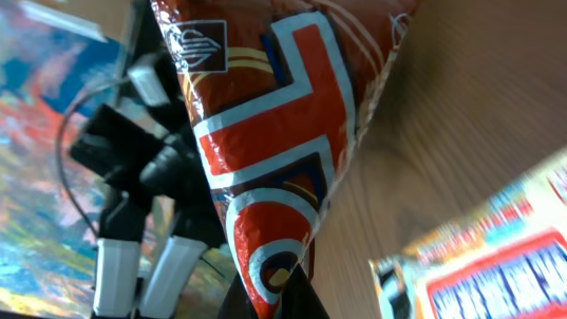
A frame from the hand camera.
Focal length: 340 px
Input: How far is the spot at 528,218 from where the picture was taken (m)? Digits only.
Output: 0.19
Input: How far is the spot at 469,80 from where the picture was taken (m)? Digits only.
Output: 0.29
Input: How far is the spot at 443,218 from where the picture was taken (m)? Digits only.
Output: 0.27
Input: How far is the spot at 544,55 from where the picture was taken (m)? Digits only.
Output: 0.24
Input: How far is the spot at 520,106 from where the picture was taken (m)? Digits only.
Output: 0.25
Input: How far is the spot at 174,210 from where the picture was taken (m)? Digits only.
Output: 0.43
